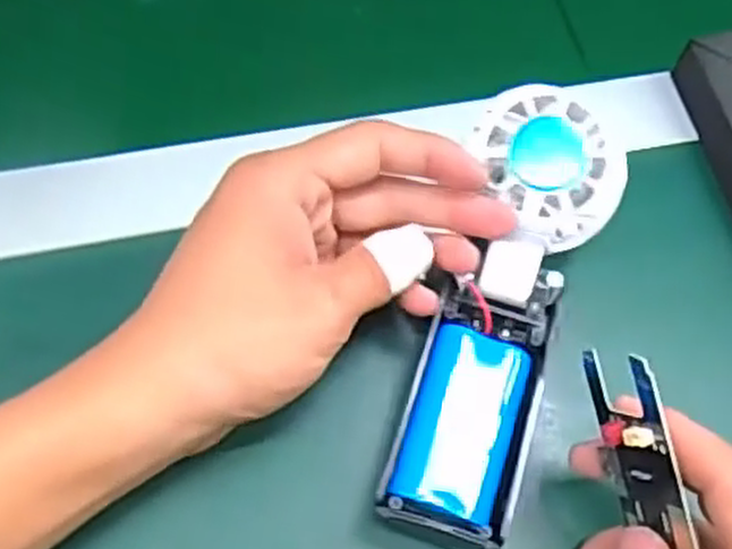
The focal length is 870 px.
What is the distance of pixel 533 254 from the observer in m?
0.328

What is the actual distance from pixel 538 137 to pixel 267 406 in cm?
13.7

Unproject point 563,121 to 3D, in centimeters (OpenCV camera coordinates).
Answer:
(7.2, -5.6, 31.6)

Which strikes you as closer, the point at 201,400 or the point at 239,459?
the point at 201,400

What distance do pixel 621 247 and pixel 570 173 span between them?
83 mm

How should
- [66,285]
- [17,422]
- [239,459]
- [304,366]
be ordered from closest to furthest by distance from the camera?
1. [17,422]
2. [304,366]
3. [239,459]
4. [66,285]

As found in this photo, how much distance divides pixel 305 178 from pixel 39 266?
138 mm

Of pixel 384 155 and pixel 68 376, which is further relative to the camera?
pixel 384 155

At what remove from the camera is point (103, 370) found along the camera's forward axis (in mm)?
264

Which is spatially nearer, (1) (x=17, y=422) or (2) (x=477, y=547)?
(1) (x=17, y=422)

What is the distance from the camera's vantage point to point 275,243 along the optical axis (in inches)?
10.82

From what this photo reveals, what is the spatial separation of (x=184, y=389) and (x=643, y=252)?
217mm

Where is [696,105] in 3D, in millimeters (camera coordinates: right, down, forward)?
(148, -76, 386)

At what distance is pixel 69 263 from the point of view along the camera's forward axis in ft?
1.177

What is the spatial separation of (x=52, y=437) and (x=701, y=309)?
0.265 metres

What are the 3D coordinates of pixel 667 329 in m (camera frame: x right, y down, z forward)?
(0.131, 0.024, 0.373)

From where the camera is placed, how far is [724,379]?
1.180ft

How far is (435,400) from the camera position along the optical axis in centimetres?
31.8

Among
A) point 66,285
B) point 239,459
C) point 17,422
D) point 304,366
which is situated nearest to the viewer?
point 17,422

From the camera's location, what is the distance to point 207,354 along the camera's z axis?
265mm

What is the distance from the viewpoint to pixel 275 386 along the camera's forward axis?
0.891 feet

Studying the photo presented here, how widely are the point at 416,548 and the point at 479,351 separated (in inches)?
2.95

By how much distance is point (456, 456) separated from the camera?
1.037 ft
